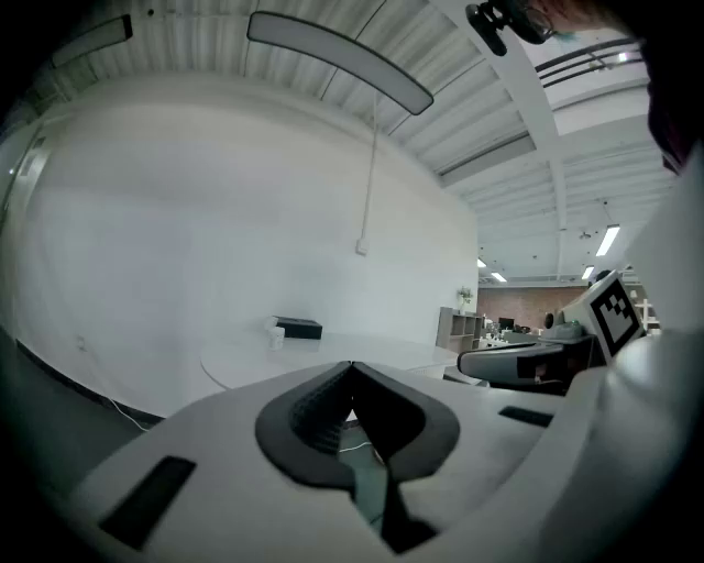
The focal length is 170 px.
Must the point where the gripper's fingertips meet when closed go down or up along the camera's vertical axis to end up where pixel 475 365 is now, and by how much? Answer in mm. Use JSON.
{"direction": "down", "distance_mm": 26}

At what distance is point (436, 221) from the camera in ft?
5.089

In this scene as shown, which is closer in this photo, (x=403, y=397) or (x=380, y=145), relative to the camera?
(x=403, y=397)

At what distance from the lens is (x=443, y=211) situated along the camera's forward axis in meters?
1.645

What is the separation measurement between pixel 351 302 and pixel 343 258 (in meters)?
0.286

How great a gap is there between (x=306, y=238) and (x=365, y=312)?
0.615m

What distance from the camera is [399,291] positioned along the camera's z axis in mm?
1268

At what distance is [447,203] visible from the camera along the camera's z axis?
5.570ft

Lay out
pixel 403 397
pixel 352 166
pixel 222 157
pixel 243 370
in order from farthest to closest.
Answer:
pixel 352 166, pixel 222 157, pixel 243 370, pixel 403 397

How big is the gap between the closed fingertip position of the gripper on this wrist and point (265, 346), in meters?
0.585

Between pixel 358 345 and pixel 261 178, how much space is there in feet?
3.519

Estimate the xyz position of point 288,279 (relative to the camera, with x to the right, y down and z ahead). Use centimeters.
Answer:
(-34.3, -1.5, 87.9)

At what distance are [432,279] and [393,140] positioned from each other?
1.436m

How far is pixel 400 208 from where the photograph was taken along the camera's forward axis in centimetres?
130.3

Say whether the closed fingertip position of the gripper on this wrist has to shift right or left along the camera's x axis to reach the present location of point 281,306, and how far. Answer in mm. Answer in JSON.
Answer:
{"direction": "left", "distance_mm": 388}

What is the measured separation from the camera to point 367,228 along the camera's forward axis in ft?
3.724

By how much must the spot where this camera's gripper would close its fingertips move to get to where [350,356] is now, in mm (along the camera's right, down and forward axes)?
(-12, 246, 525)

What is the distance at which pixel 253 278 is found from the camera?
79.0 cm

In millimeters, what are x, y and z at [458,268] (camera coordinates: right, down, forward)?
(1243, -160, 1739)

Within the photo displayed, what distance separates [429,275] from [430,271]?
1.83 inches

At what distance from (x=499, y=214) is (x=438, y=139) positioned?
172.0cm

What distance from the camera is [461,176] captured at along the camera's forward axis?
145.3 centimetres

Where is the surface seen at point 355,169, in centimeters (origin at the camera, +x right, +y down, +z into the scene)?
(3.4, -84.1, 109.9)

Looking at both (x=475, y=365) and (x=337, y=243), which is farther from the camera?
(x=337, y=243)

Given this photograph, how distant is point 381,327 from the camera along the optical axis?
1174 millimetres

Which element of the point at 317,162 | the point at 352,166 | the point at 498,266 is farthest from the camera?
the point at 498,266

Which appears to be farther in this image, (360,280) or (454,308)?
(454,308)
